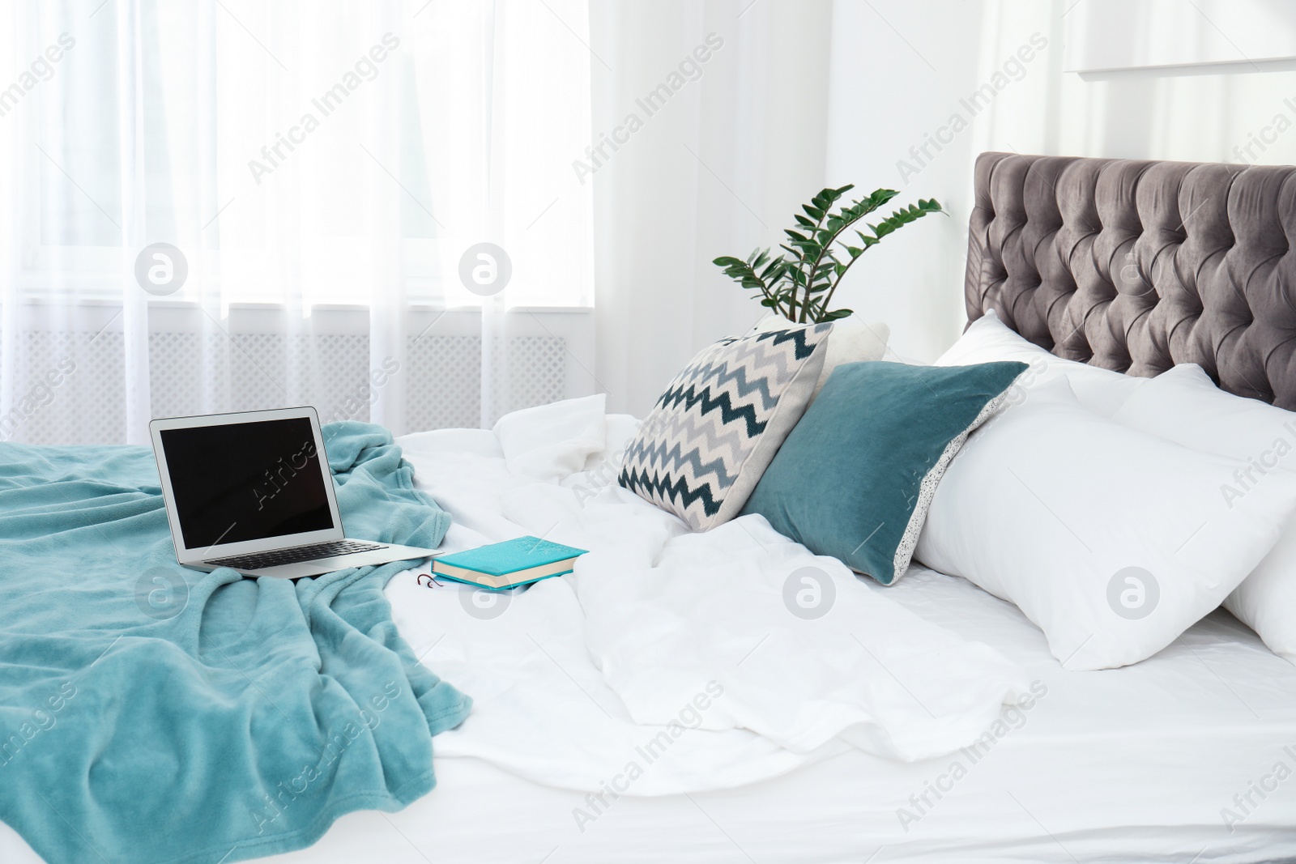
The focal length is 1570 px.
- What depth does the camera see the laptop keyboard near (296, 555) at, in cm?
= 240.5
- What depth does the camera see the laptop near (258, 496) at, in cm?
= 251.1
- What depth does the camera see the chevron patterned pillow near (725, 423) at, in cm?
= 260.7
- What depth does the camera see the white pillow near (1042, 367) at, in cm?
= 262.6
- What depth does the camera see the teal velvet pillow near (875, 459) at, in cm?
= 233.6
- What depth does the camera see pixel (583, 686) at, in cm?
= 196.9
